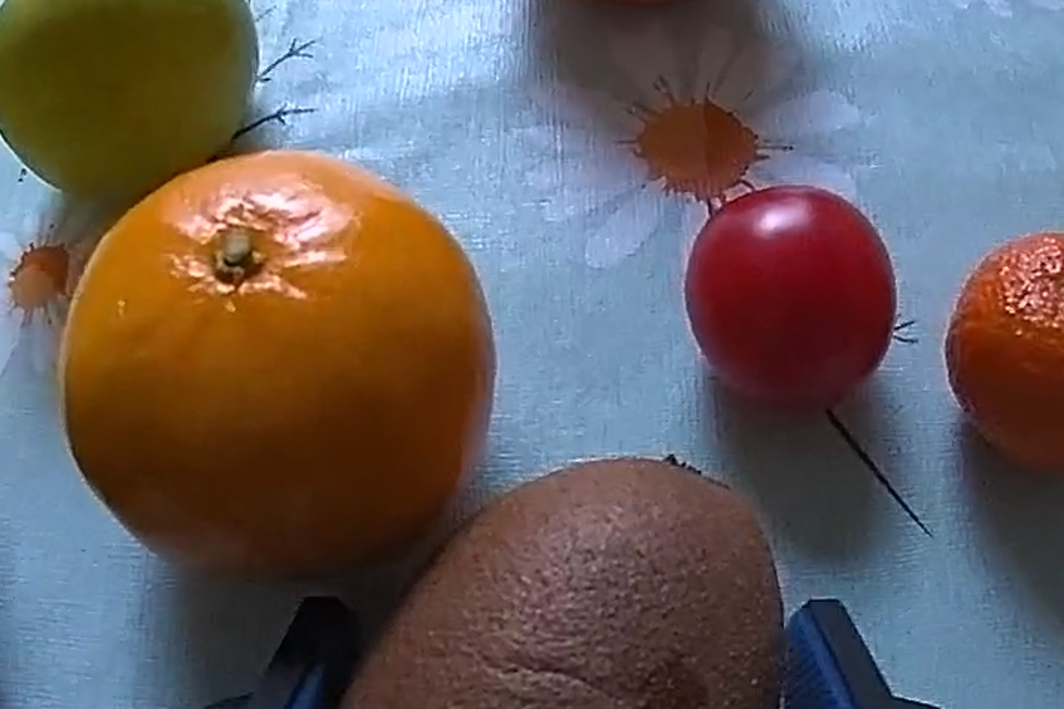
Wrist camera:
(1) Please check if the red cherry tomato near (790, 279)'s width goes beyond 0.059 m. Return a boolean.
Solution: false
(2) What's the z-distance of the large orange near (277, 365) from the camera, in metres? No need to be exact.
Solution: ~0.09 m
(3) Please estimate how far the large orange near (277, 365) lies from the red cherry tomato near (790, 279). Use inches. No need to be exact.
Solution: ~3 in
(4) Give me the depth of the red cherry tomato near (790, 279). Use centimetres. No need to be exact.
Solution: ~12 cm
